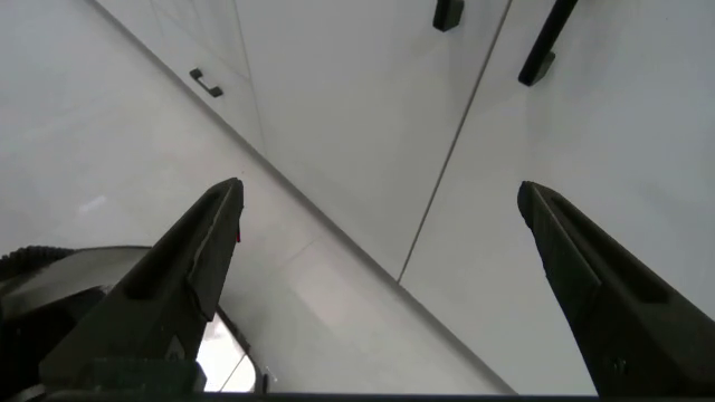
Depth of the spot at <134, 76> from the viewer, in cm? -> ~112.9 centimetres
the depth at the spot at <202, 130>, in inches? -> ~39.9 inches
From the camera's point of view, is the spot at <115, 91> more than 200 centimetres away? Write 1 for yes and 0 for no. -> 0
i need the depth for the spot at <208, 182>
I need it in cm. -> ~91.9 centimetres
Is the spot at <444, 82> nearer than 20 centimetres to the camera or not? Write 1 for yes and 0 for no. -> 0
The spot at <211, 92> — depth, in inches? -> ~32.6 inches
